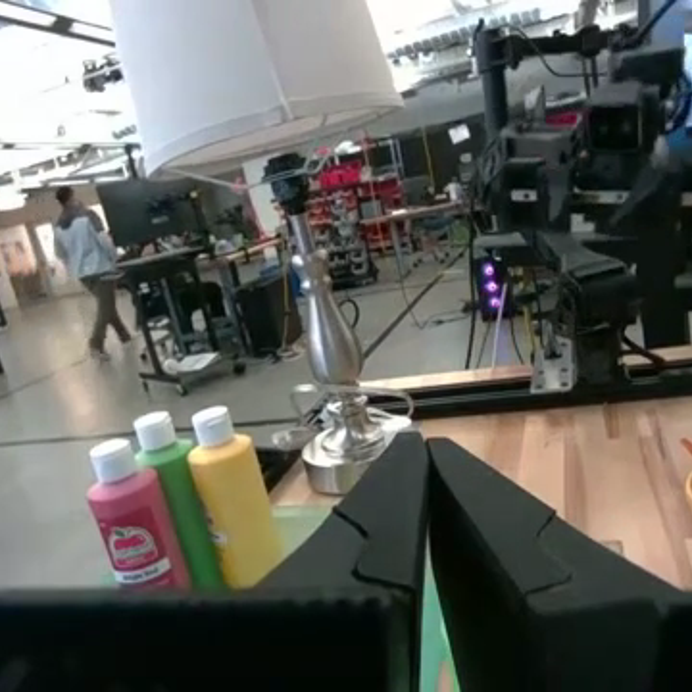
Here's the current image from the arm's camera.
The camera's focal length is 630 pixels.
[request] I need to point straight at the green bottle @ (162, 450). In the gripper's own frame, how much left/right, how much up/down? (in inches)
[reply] 6.3 in to the left / 6.5 in down
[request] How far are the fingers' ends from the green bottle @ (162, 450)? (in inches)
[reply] 14.9 in
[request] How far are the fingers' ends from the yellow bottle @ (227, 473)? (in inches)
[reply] 14.6 in
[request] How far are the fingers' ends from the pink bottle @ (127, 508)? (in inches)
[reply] 14.5 in
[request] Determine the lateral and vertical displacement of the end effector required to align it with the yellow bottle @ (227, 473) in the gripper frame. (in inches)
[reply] 4.5 in to the left / 7.3 in down
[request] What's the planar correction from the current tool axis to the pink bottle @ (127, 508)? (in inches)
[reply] 6.9 in to the left / 7.5 in down
